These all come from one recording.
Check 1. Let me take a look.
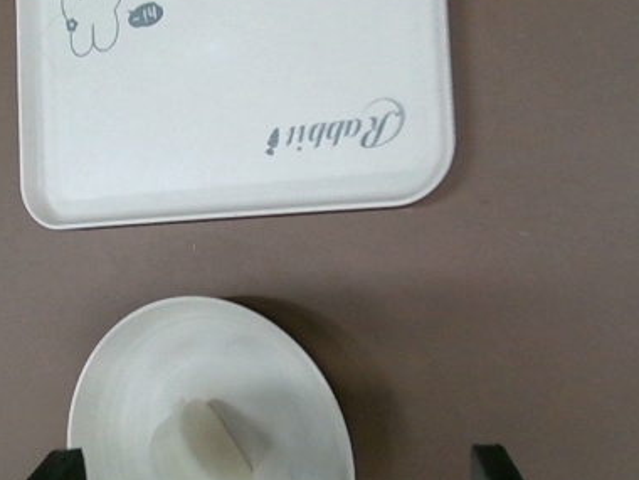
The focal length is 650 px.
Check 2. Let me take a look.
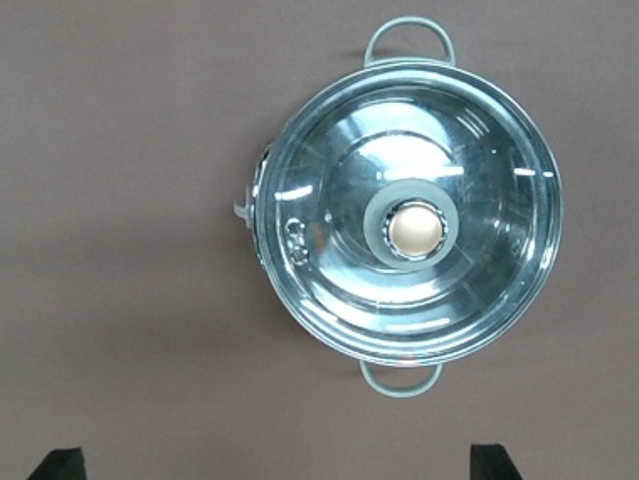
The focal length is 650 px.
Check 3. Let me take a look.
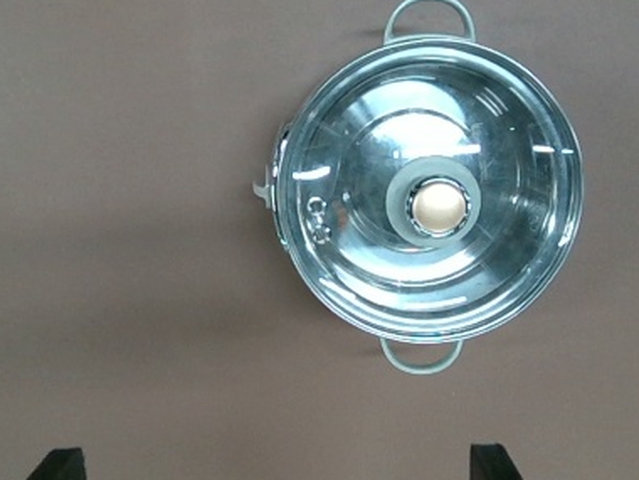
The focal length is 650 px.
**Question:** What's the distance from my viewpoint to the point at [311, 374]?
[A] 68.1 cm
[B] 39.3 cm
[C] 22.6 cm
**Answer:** [A] 68.1 cm

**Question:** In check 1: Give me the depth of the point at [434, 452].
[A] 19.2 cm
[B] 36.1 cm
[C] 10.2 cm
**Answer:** [B] 36.1 cm

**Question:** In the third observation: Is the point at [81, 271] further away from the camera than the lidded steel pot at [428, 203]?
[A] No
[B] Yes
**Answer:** [B] Yes

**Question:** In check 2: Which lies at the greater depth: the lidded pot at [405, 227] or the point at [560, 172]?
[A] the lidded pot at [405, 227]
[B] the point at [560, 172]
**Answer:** [B] the point at [560, 172]

